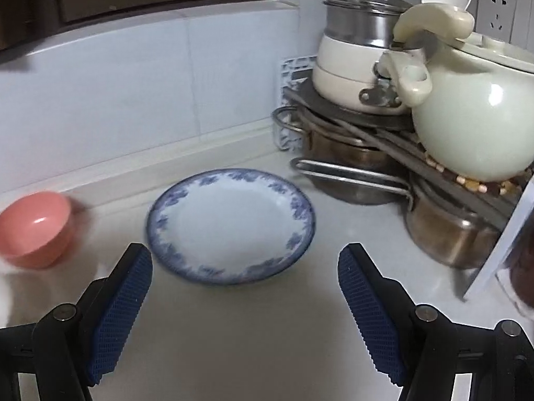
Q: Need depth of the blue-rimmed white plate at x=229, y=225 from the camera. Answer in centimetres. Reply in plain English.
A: Somewhere near 41.5cm.
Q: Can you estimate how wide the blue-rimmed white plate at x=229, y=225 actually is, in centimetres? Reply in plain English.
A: Maybe 21.4cm.
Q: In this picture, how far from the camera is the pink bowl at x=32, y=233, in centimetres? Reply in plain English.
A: Roughly 37.5cm from the viewpoint.
